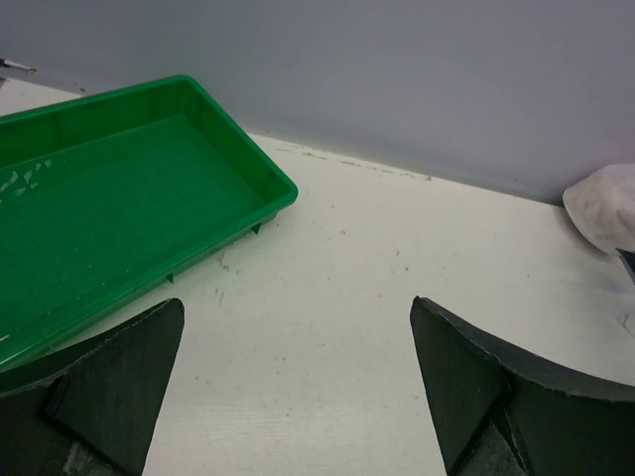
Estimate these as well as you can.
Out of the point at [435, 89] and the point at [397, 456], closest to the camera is the point at [397, 456].
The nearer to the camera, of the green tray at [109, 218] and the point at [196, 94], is the green tray at [109, 218].
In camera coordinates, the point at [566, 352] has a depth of 59.5 centimeters.
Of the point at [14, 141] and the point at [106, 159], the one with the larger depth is the point at [106, 159].
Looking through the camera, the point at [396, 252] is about 58.1 centimeters away.
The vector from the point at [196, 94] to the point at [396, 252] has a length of 36.4 centimeters.
